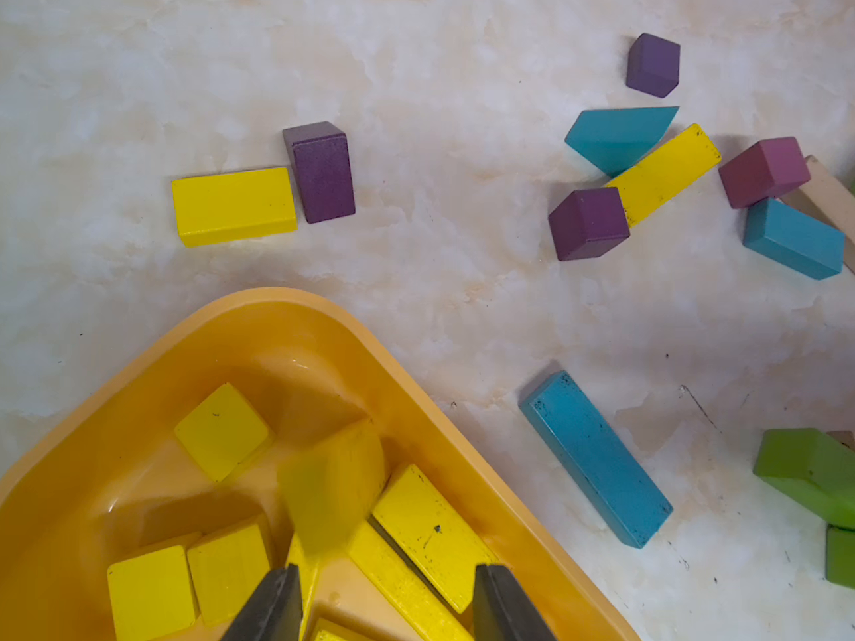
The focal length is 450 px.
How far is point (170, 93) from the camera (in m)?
0.255
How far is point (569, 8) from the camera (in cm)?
31.7
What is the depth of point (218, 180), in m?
0.233
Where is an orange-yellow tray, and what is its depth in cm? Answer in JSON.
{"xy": [105, 491], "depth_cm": 19.9}
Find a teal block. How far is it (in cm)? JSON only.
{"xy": [613, 137], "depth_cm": 27.5}
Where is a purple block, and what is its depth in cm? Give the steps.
Location: (313, 142)
Edge pixels: (294, 177), (349, 164)
Apparent size = sqrt((349 - 294)^2 + (177 - 164)^2) = 57 px
True size ≈ 3.0 cm
Depth = focal length * true size / apparent size = 450 * 3.0 / 57 = 23.7 cm
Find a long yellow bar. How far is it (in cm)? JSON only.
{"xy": [649, 184], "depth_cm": 27.7}
